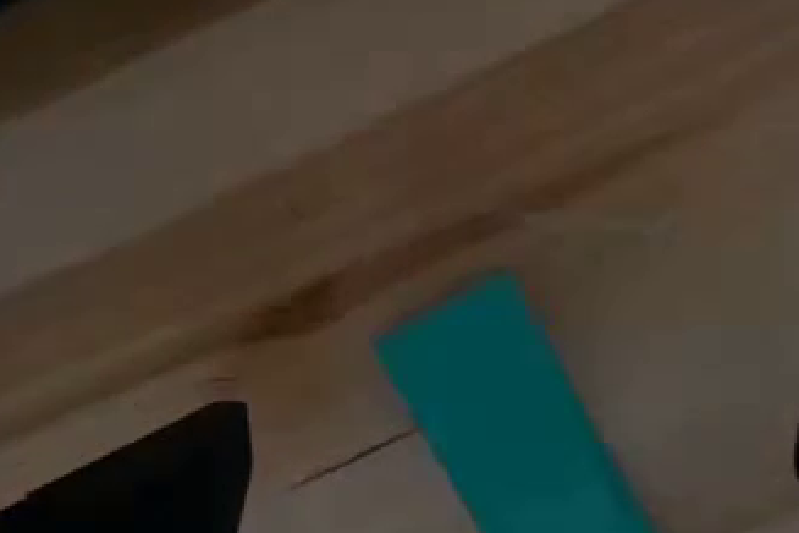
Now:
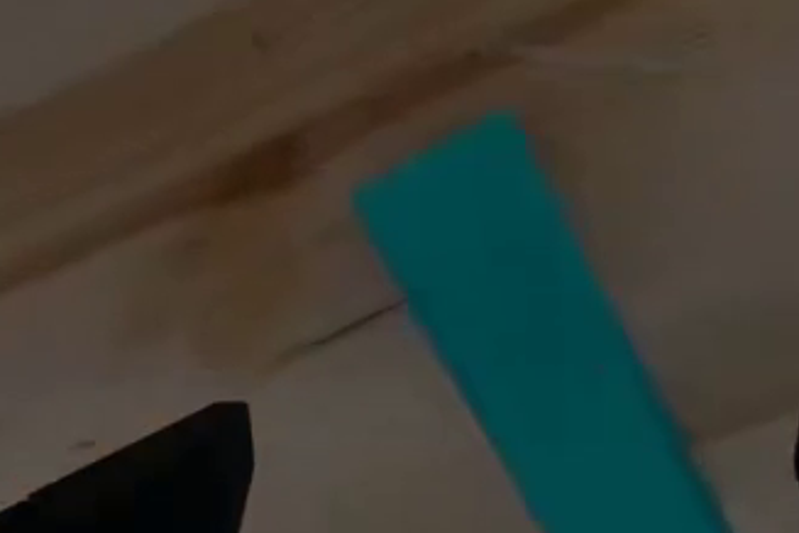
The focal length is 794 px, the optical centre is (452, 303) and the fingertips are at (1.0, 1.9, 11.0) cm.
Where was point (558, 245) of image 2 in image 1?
[554, 385]
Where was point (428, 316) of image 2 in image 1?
[439, 442]
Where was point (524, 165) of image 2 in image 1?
[523, 318]
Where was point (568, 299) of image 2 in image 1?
[564, 430]
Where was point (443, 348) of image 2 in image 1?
[453, 474]
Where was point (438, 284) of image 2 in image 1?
[448, 415]
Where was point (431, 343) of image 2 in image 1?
[441, 466]
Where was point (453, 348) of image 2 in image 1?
[462, 474]
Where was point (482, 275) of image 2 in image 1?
[487, 410]
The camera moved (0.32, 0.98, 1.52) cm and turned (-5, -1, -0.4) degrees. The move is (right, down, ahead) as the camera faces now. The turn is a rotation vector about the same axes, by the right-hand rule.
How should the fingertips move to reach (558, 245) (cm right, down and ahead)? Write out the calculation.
In image 1: (554, 385)
Lens distortion: small
Without the rotation = (554, 385) rotated by (5, 1, 0.4) degrees = (567, 316)
Shift in y = 316 − 245 = 71 px
Pixels from centre = 316 − 303 = 13 px
Depth = (focal length × move down − pixels from centre × move ahead) / shift = (794 × 0.98 − 13 × 1.52) / 71 = (778.12 − 19.76) / 71 = 758.36 / 71 = 10.7 cm
Right of the camera = (x − centre x) × depth / focal length = (558 − 452) × 10.7 / 794 = 1.4 cm
Down from the camera = (y − centre y) × depth / focal length = (245 − 303) × 10.7 / 794 = -0.8 cm
Offset = (right, down, depth) − fingertips = (1.4, -0.8, 10.7) − (1.0, 1.9, 11.0) = (0.4, -2.7, -0.3) cm
Would the fingertips close on that exact spot? no
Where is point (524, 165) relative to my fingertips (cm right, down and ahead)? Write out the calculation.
In image 1: (523, 318)
Lens distortion: small
Without the rotation = (523, 318) rotated by (5, 1, 0.4) degrees = (537, 249)
Shift in y = 249 − 165 = 84 px
Pixels from centre = 249 − 303 = -54 px
Depth = (focal length × move down − pixels from centre × move ahead) / shift = (794 × 0.98 − (-54) × 1.52) / 84 = (778.12 − (-82.08)) / 84 = 860.2 / 84 = 10.2 cm
Right of the camera = (x − centre x) × depth / focal length = (524 − 452) × 10.2 / 794 = 0.9 cm
Down from the camera = (y − centre y) × depth / focal length = (165 − 303) × 10.2 / 794 = -1.8 cm
Offset = (right, down, depth) − fingertips = (0.9, -1.8, 10.2) − (1.0, 1.9, 11.0) = (-0.1, -3.7, -0.8) cm
Would the fingertips close on that exact spot? no
